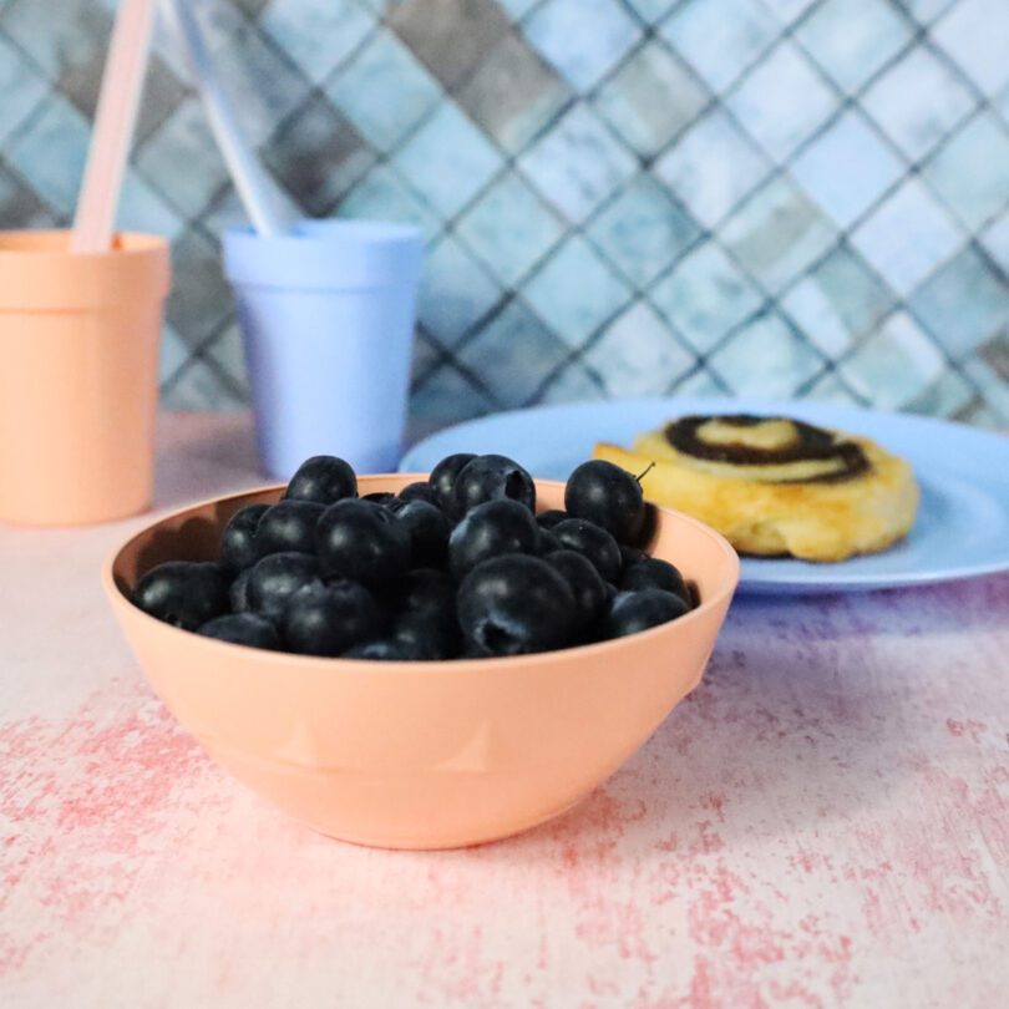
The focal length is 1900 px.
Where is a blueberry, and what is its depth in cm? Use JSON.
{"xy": [516, 607], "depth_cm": 30.6}
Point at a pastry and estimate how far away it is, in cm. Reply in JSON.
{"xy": [776, 485], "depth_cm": 45.2}
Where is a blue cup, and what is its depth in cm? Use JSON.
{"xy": [326, 338], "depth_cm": 52.1}
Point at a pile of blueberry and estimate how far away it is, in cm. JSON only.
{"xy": [427, 564], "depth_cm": 34.1}
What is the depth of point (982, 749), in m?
0.367
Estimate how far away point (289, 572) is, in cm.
32.0
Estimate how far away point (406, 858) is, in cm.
32.8
